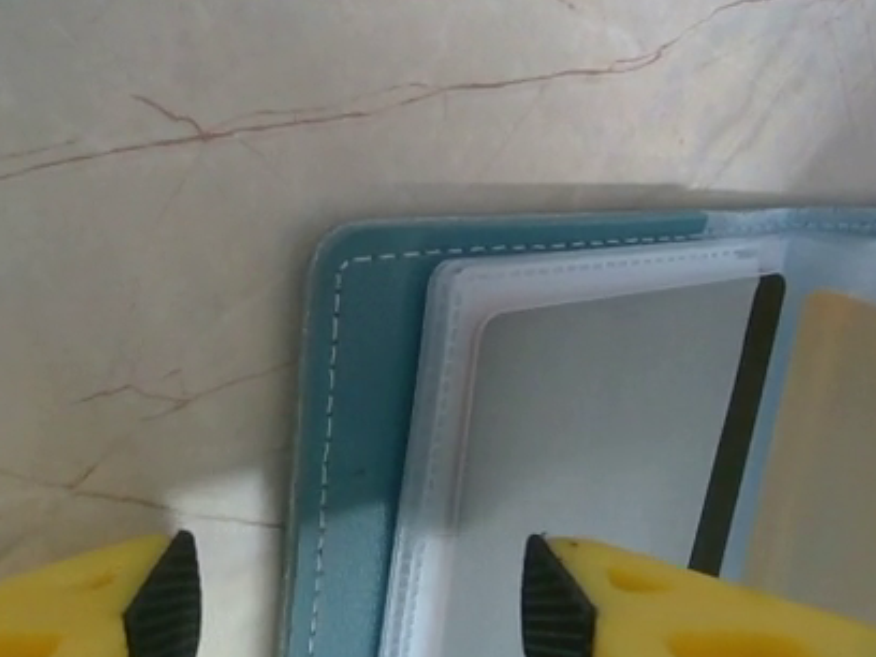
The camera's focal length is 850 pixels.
Distance and direction, both horizontal and vertical, from the gripper's aim to the stitched teal wallet @ (370, 271)? Give it in centimetres. Number only. Positive means right and up.

(+0.1, +3.0)

Is the gripper going to be short of the stitched teal wallet @ (370, 271) even after moving 3 cm in the direction it points? Return a boolean.

false

